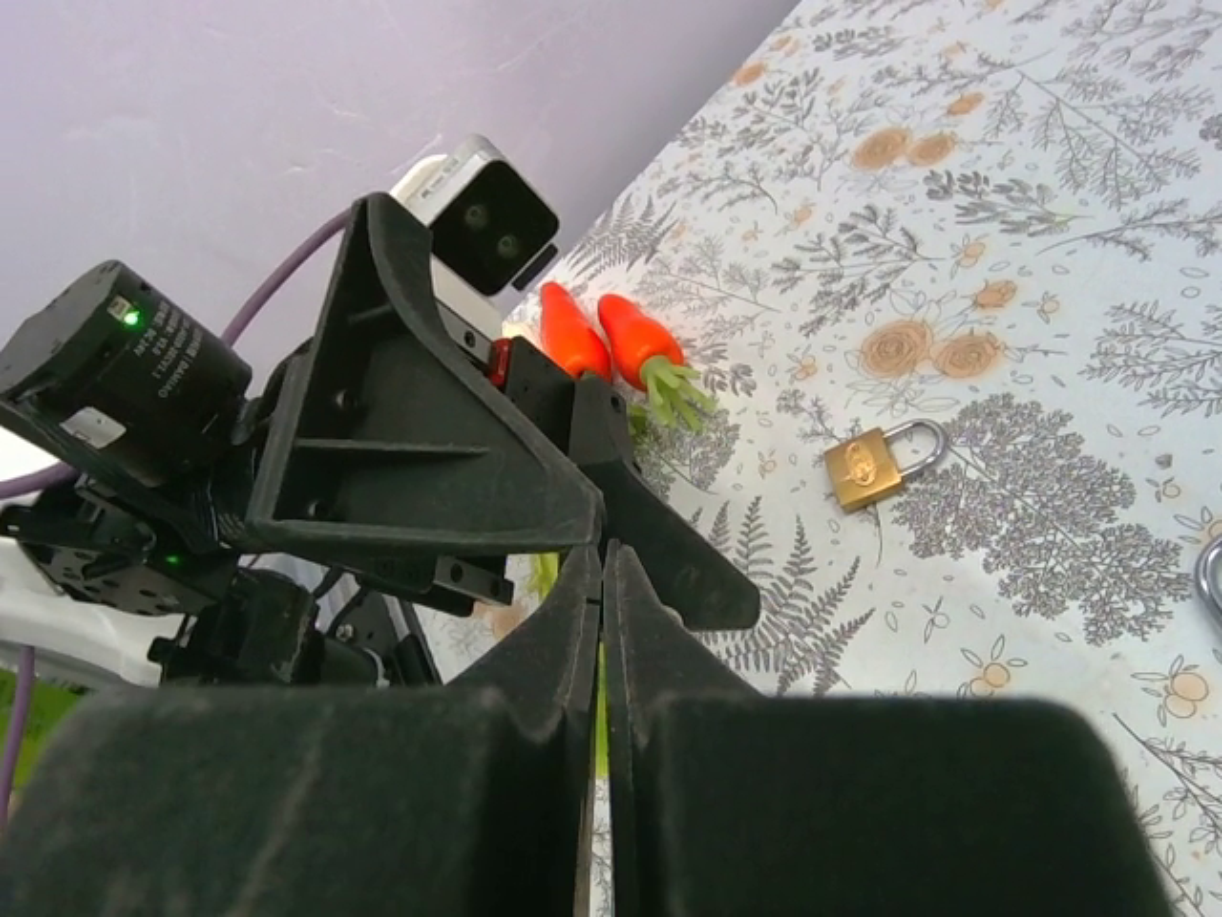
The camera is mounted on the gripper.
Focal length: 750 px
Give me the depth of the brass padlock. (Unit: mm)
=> 368 millimetres
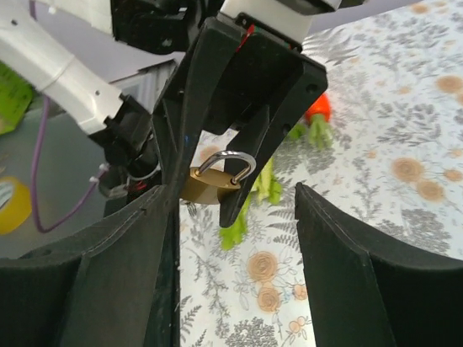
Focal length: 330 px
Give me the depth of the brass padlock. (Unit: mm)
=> 215 millimetres
